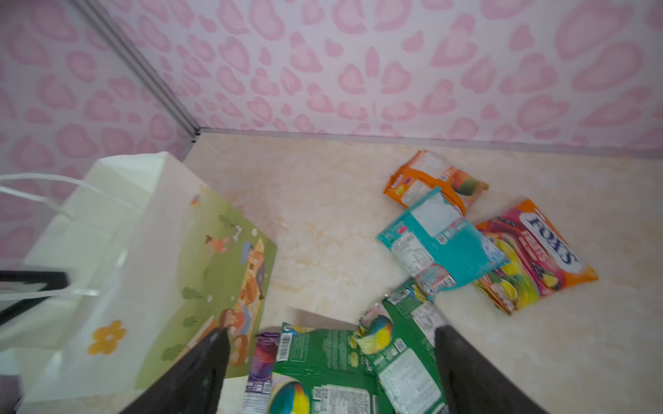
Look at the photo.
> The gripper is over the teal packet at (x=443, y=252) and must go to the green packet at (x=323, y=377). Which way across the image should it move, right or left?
Left.
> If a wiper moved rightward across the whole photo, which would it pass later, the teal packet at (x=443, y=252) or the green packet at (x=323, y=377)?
The teal packet.
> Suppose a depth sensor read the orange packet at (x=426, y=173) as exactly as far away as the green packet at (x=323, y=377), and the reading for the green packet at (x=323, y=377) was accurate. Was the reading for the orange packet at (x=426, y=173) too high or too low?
Too low.
